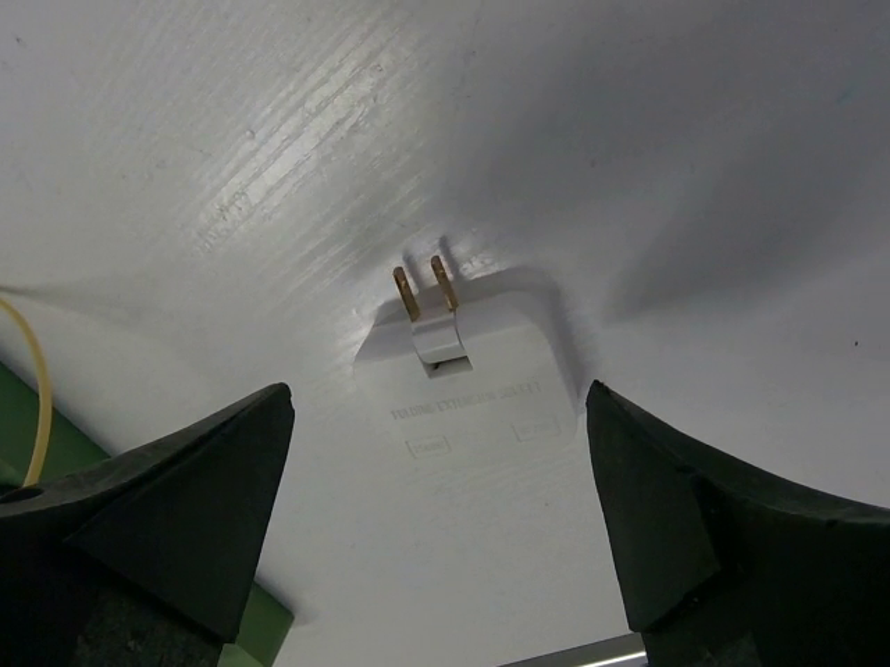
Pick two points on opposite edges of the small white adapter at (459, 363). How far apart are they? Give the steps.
True size ≈ 6.5 cm
Edges: (364, 391), (556, 335)
Size in the image = √((556 - 364)² + (391 - 335)²) = 200 px
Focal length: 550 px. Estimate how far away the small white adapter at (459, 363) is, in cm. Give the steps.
Depth = focal length × true size / size in the image = 550 × 6.5 / 200 = 17.9 cm
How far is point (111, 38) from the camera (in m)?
0.149
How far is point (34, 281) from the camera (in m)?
0.200
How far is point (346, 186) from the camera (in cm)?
15.9
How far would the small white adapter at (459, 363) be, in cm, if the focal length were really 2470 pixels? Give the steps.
Depth = focal length × true size / size in the image = 2470 × 6.5 / 200 = 80.3 cm
